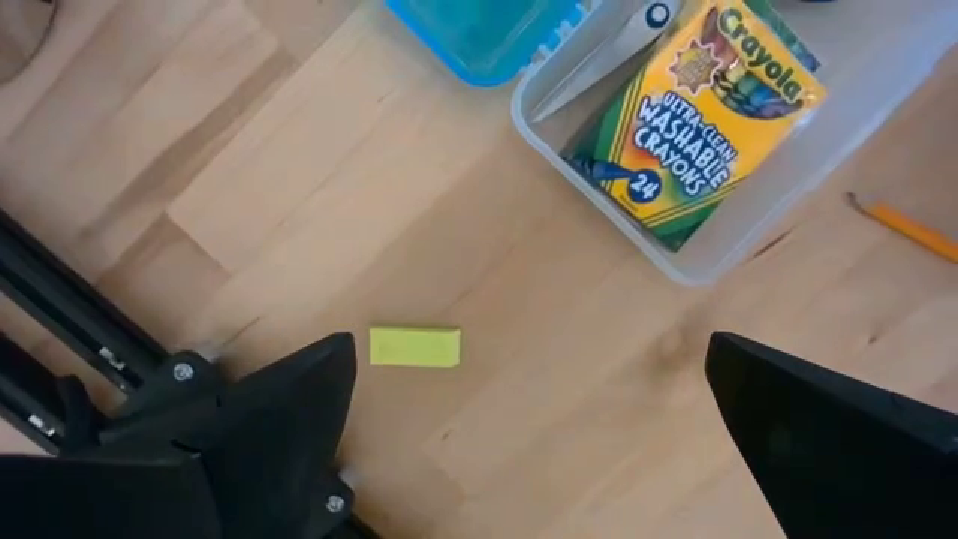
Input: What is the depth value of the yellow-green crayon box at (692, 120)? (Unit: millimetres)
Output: 219mm
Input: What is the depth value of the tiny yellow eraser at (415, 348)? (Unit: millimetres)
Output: 273mm
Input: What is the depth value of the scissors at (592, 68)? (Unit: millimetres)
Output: 243mm
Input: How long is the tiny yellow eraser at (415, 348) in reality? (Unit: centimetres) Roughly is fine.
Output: 5cm
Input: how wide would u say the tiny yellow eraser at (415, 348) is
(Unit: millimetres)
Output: 24mm
